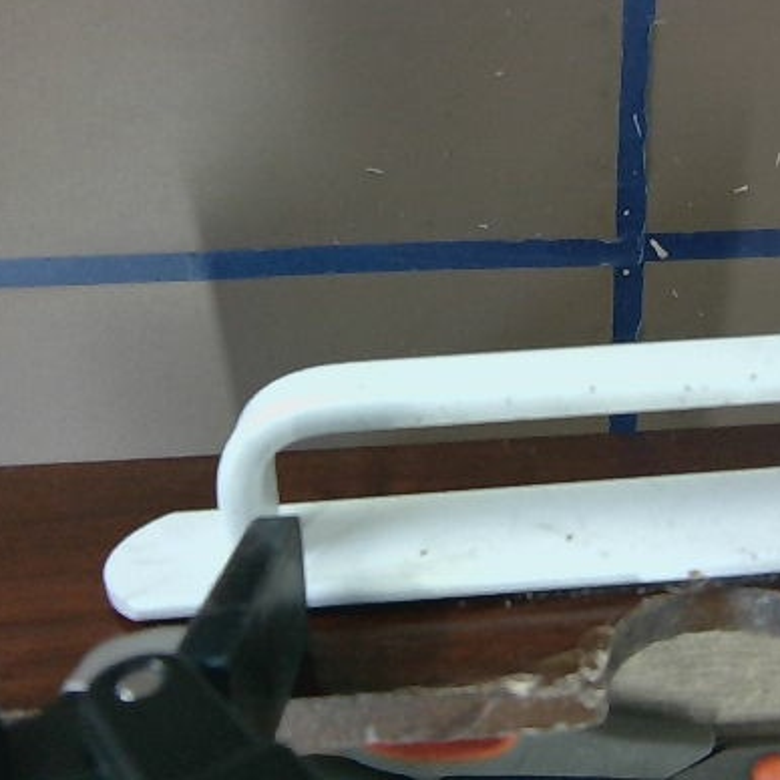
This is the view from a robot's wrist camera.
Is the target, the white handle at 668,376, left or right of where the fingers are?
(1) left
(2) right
(2) right

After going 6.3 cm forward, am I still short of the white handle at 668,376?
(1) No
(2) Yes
(1) No

